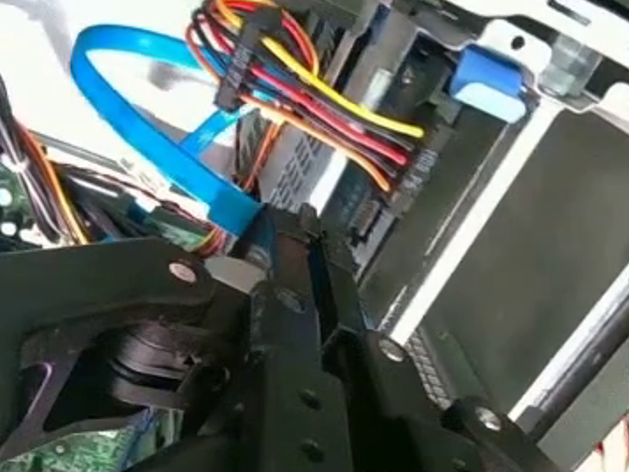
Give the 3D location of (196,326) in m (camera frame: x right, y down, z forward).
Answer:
(-0.019, 0.014, 0.109)

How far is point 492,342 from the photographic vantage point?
0.844ft

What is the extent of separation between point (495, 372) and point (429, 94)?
0.374 ft

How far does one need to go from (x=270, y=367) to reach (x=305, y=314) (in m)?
0.026

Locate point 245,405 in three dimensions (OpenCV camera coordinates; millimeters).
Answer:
(-9, 22, 88)

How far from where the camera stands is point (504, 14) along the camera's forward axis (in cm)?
15.1

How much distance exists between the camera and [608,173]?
9.03 inches

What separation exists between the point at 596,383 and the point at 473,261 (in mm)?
108

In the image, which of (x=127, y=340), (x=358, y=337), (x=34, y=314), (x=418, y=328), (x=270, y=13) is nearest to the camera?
(x=34, y=314)

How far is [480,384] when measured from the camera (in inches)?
9.92

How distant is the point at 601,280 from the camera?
8.35 inches

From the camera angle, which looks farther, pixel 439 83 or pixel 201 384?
pixel 439 83

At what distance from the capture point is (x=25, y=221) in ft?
1.020

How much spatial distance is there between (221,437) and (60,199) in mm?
194

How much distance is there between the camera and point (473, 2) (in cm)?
14.9

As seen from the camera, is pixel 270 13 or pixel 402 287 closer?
pixel 270 13

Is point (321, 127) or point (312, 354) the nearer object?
point (312, 354)

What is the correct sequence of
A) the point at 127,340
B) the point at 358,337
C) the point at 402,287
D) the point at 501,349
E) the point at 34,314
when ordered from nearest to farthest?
the point at 34,314 → the point at 127,340 → the point at 358,337 → the point at 402,287 → the point at 501,349

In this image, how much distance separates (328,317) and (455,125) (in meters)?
0.069

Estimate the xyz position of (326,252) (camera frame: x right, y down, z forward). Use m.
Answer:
(0.002, 0.004, 0.152)

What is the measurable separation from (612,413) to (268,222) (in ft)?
0.387

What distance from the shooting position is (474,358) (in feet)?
0.871

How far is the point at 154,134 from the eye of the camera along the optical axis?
0.155 m
